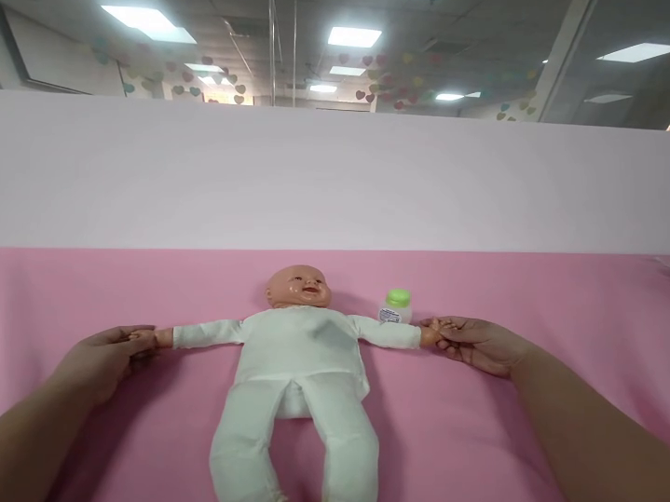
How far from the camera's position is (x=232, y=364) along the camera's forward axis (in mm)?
441

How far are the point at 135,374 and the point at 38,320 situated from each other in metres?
0.306

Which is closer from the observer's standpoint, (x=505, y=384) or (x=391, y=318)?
(x=505, y=384)

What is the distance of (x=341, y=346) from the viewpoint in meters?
0.420

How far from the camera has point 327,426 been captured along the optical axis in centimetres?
29.5

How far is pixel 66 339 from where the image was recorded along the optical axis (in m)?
0.482

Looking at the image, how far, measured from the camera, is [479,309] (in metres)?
0.626

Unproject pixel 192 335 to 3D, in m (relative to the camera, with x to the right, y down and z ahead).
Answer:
(-0.217, 0.170, 0.442)

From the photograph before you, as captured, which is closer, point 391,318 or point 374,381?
point 374,381

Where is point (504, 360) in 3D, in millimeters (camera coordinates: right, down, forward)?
(231, 199, 417)

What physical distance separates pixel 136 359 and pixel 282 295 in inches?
9.26

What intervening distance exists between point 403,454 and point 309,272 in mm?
338

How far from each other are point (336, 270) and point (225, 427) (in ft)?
1.590

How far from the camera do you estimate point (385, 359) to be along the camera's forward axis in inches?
18.21

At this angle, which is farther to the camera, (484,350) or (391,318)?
(391,318)

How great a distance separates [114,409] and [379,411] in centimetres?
32.8

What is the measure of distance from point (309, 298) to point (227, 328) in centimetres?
14.5

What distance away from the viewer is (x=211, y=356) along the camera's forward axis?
44.5 centimetres

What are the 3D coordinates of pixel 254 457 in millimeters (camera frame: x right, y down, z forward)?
(-76, 257, 275)

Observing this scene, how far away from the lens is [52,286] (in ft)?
2.003

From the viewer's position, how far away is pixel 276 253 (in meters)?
0.786
